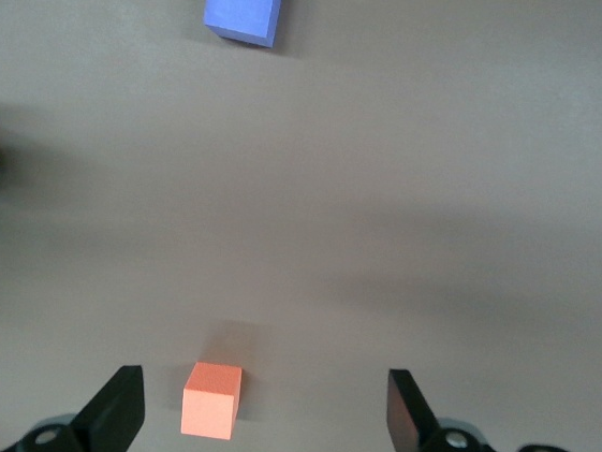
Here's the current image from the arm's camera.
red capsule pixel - not visible
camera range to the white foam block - no white foam block in this image
point (x=81, y=63) z-depth - 44.5 cm
distance between point (x=58, y=178) and point (x=162, y=334) - 22.7 cm
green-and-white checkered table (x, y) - not in the image
